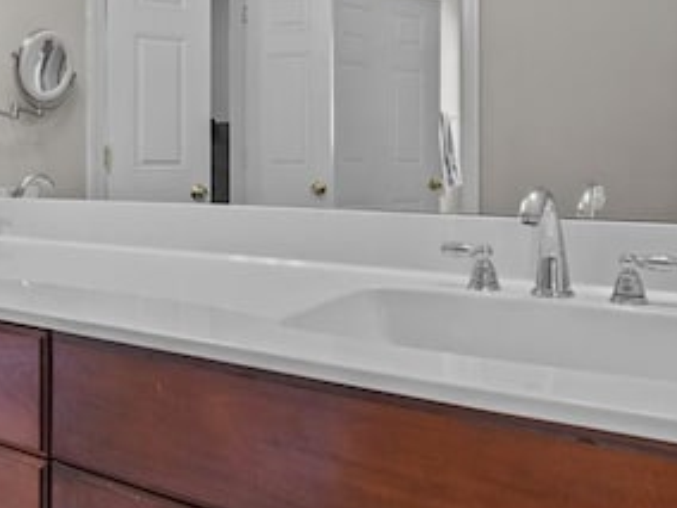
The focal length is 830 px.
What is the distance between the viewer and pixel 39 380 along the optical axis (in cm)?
99

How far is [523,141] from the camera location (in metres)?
1.26

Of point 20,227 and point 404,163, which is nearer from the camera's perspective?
point 404,163

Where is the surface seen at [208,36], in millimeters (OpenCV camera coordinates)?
(-256, -429, 1594)

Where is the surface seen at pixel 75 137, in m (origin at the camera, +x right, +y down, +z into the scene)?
(-0.59, -0.26, 1.84)

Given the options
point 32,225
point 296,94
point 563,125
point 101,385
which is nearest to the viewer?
point 101,385

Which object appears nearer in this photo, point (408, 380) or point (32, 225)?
point (408, 380)

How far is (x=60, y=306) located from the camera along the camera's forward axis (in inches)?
39.1

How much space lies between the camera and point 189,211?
1637 millimetres

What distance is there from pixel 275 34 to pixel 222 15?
13 centimetres

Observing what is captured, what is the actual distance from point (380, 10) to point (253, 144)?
35 centimetres

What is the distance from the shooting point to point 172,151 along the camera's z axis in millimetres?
1674

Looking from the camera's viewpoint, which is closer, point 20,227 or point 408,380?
point 408,380

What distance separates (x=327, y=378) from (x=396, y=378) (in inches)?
2.9

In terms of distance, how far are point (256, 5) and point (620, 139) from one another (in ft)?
2.38

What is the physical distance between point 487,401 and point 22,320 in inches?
23.7

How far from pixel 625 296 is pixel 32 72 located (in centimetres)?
146

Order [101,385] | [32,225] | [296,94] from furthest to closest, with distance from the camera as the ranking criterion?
[32,225], [296,94], [101,385]

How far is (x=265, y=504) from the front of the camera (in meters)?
0.80

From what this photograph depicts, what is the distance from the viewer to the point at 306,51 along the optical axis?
4.83 feet

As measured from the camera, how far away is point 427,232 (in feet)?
4.36

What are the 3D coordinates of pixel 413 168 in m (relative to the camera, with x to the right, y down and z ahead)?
(0.12, -0.14, 1.36)

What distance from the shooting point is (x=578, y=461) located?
62cm
